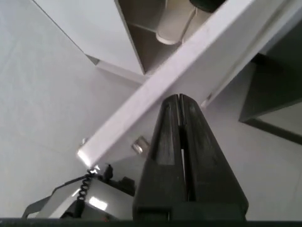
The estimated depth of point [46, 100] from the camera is 108.6 cm.
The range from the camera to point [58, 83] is 108.1 cm.
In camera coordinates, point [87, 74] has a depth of 105.0 cm.
